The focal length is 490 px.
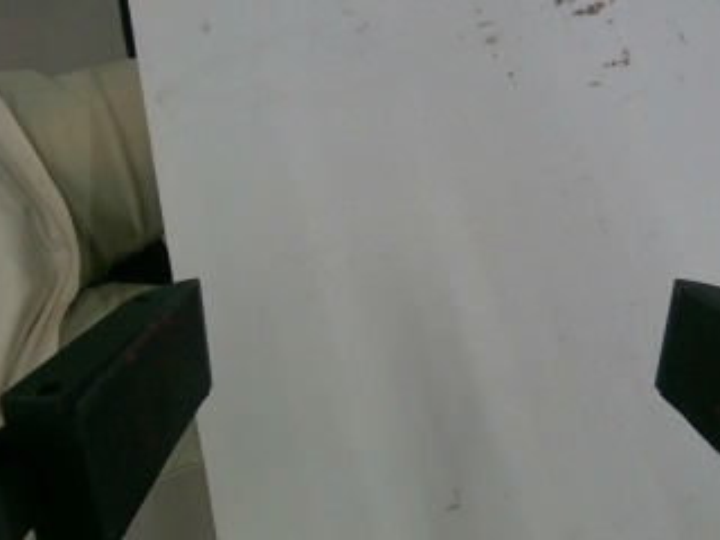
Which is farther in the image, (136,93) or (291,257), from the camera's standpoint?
(136,93)

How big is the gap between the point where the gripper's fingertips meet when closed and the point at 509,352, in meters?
0.111

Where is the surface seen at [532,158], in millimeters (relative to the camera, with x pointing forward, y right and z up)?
(227, 82, 53)

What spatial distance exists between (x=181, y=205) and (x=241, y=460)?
124 mm

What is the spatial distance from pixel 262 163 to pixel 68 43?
1.038 m

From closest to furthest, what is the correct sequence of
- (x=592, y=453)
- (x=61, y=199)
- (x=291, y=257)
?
(x=592, y=453), (x=291, y=257), (x=61, y=199)

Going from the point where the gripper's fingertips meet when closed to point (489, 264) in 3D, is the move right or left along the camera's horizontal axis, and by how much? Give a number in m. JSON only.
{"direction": "right", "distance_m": 0.044}

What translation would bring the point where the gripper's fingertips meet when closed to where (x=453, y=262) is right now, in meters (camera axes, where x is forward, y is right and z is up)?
(0.108, 0.028, 0.010)

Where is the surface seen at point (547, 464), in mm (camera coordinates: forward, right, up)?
(193, 76, -79)

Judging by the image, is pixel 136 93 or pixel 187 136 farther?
pixel 136 93

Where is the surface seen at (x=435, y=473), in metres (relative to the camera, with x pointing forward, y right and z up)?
(0.198, 0.031, -0.083)

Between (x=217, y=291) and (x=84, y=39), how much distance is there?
105.2 cm

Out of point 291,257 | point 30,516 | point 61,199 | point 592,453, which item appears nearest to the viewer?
point 30,516

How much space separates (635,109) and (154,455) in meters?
0.246

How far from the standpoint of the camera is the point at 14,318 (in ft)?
1.080

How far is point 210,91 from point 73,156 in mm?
199

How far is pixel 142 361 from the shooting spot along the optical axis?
7.3 cm

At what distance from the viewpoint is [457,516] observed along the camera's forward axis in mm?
193

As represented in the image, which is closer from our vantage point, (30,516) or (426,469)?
(30,516)

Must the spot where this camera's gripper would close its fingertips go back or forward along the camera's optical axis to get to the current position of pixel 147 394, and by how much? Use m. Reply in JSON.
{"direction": "back", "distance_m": 0.037}

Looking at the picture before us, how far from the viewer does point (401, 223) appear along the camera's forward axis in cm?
22.8

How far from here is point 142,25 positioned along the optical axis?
0.900 ft

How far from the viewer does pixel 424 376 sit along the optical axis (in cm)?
20.9

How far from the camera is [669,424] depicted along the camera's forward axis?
19.0 centimetres

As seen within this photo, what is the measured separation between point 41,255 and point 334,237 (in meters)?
0.250

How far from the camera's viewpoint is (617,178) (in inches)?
8.62

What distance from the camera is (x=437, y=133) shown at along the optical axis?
0.237 m
